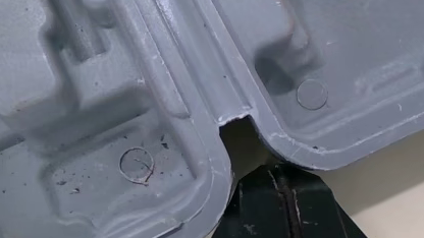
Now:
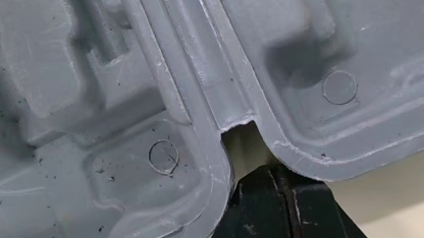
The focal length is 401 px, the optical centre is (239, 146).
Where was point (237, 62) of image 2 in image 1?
moved
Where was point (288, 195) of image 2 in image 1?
on the gripper
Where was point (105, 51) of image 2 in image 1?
moved
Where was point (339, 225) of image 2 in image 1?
on the gripper
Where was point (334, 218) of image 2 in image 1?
on the gripper
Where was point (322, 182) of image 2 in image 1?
on the gripper
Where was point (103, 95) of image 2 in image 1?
moved
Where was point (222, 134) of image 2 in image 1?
moved
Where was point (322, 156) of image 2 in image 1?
moved
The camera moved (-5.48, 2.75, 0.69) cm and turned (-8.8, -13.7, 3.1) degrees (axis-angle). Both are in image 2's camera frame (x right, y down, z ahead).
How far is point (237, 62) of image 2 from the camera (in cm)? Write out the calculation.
Same point in image 1: it moved, so can't triangulate
Depth: about 8.7 cm
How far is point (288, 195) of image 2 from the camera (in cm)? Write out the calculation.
Same point in image 1: it moves with the camera, so can't triangulate
Depth: about 8.0 cm
